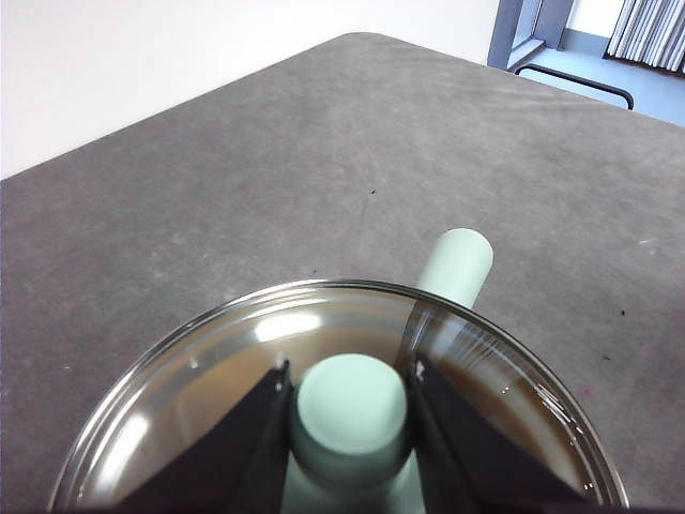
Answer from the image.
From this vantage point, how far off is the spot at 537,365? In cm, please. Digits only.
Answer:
17.0
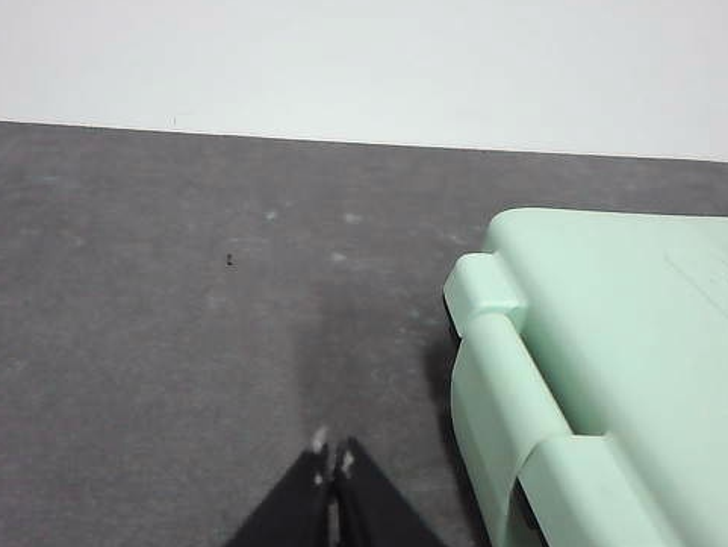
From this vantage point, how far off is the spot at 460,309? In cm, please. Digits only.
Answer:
30.1
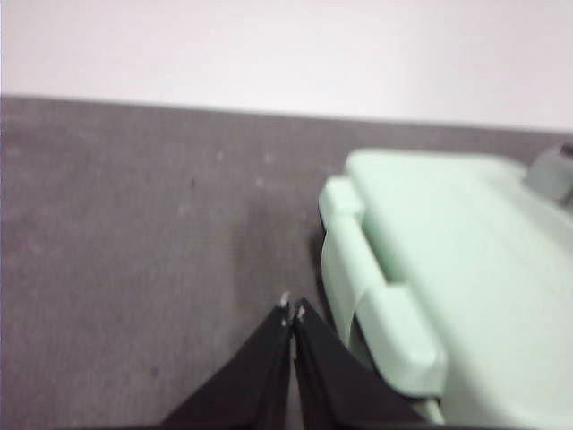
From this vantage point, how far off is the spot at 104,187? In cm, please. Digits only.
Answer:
42.4
